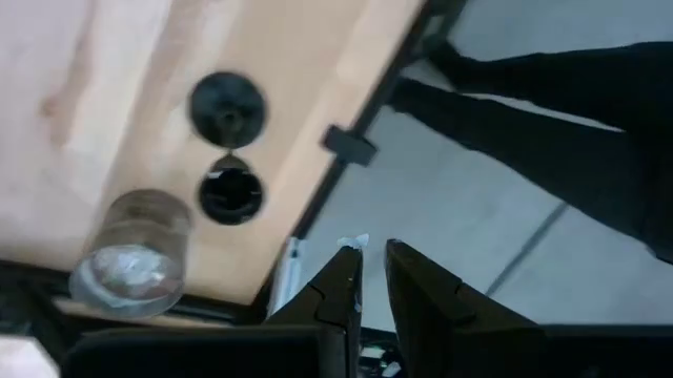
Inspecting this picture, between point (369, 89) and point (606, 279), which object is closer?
point (369, 89)

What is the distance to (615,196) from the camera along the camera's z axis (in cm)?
51.0

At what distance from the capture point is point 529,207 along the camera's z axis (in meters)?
1.531

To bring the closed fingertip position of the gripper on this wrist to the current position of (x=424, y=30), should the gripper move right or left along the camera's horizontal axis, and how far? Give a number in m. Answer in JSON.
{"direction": "right", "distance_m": 0.069}

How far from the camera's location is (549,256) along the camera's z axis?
5.457 ft

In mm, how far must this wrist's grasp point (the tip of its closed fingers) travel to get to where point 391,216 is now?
1274

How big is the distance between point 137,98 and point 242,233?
0.559ft

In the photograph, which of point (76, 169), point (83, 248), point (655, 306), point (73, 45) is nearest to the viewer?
point (73, 45)

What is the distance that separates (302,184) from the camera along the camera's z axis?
370 millimetres

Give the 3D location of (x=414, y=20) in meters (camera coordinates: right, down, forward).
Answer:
(0.070, -0.160, 0.314)

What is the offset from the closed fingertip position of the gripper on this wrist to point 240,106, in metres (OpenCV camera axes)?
(-0.099, -0.097, 0.196)

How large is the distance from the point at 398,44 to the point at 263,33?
0.409 feet

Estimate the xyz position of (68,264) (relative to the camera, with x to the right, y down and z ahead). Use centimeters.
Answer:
(-27.8, 7.3, 34.7)

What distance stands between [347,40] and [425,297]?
28.7cm

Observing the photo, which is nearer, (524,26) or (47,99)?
(47,99)

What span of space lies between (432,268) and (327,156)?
287mm

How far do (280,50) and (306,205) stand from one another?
164 mm

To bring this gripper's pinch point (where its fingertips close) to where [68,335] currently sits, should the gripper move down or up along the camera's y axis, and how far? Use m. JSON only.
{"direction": "down", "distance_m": 0.106}

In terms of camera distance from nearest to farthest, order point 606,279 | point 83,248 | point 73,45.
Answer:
1. point 73,45
2. point 83,248
3. point 606,279

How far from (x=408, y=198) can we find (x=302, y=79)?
1.076 metres

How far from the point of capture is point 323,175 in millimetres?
370

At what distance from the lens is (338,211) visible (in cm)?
129.3

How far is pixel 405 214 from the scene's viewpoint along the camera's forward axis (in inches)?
54.16

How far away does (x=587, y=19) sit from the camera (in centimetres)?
116.5

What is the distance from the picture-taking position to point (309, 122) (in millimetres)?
338

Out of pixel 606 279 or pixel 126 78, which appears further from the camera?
pixel 606 279

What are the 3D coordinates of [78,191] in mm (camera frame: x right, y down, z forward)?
(-243, -1, 313)
